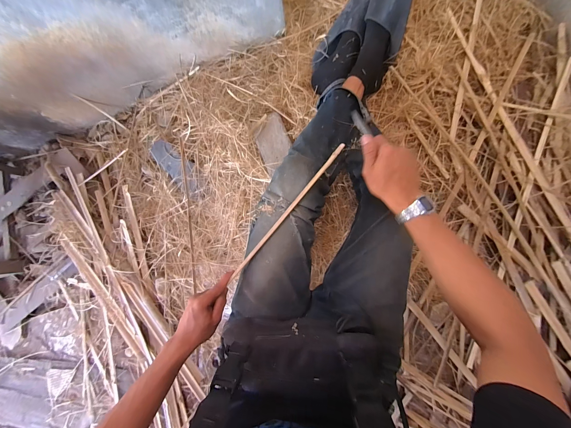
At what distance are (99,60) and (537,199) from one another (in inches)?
52.14

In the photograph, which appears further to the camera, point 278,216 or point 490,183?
point 490,183

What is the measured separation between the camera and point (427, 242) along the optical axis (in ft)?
1.35

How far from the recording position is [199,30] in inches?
29.74

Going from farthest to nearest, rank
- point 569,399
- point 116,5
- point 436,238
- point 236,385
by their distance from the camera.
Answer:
point 569,399 → point 116,5 → point 436,238 → point 236,385

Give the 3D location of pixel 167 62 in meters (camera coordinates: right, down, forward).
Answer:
(-0.404, -0.521, 0.846)

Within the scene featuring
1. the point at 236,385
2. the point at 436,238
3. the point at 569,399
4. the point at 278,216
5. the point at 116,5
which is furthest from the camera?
the point at 569,399

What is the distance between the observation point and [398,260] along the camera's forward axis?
1.717 ft

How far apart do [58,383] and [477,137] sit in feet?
5.35

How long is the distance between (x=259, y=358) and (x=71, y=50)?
92.4 centimetres

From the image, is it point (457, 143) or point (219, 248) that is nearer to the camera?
point (457, 143)

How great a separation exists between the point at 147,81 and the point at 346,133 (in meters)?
0.76

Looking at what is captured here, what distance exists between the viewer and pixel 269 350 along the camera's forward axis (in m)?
0.36

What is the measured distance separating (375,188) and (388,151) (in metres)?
0.07

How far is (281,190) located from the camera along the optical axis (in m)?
0.51

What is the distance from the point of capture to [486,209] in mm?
699

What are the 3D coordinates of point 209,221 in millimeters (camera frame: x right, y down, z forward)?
(-274, 26, 894)

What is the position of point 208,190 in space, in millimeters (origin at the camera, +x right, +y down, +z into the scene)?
(-275, -83, 884)

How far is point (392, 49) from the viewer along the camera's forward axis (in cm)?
71.5

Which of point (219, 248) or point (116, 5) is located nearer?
point (116, 5)

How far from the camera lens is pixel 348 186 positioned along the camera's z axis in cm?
78.4

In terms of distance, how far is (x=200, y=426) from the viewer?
0.836 feet

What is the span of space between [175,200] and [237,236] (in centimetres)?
26.5
